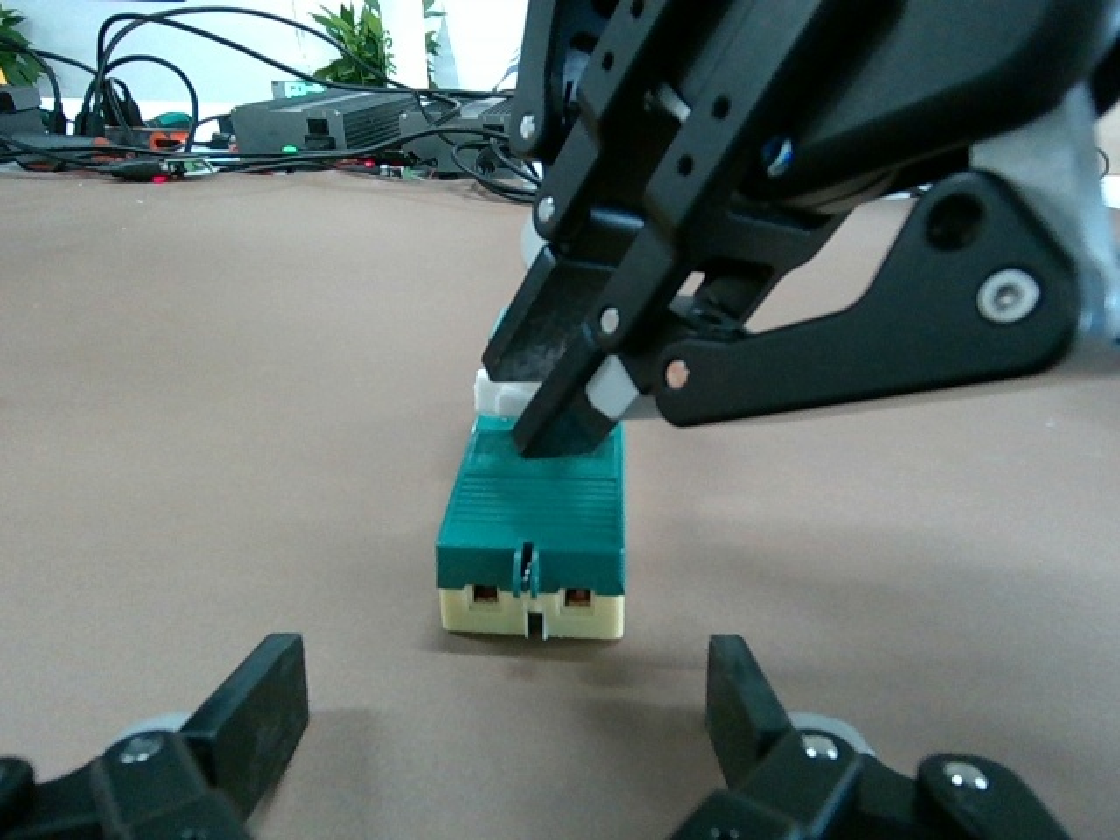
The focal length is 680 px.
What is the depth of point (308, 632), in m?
0.166
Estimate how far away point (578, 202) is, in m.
0.145
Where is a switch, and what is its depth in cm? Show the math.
Pixel: (529, 525)
Edge pixels: (447, 512), (623, 512)
Apparent size = 623 − 447 = 176 px
True size ≈ 4.2 cm
Distance from the camera = focal length × true size ÷ apparent size = 680 × 4.2 ÷ 176 = 16.2 cm
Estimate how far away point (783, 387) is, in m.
0.105
